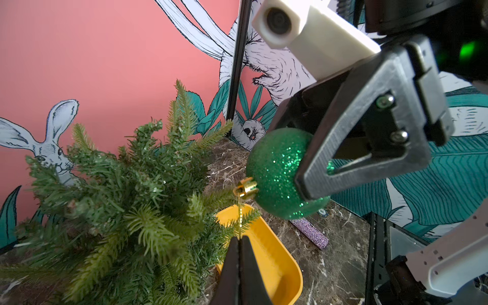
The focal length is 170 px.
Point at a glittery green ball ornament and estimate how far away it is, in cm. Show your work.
Position in the image: (277, 168)
Opposite edges: (272, 131), (297, 218)
Size in the image = sqrt((297 - 272)**2 + (218 - 131)**2) = 91 px
Physical size ~ 5.2 cm
Distance from the camera = focal length * physical size / size in the image = 170 * 5.2 / 91 = 9.7 cm
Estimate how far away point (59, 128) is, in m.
0.412
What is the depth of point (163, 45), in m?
0.533
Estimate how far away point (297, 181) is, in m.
0.088
